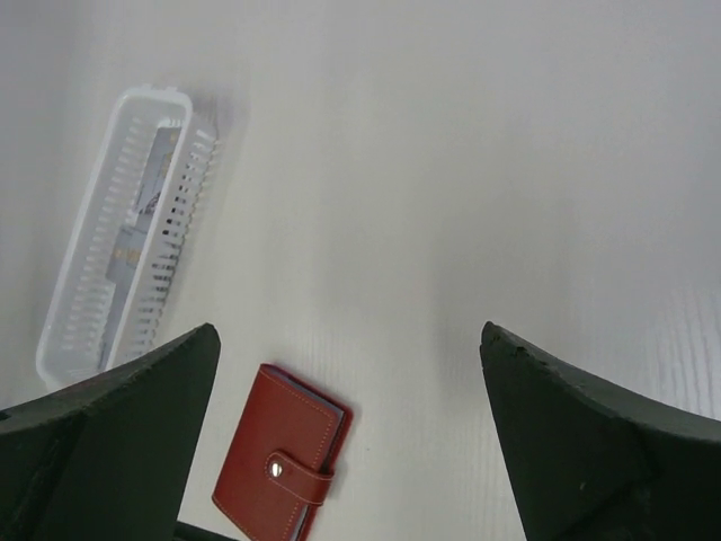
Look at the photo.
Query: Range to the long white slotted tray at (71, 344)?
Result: The long white slotted tray at (71, 344) sits about 41.7cm away.
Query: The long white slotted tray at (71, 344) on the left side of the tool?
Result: Yes.
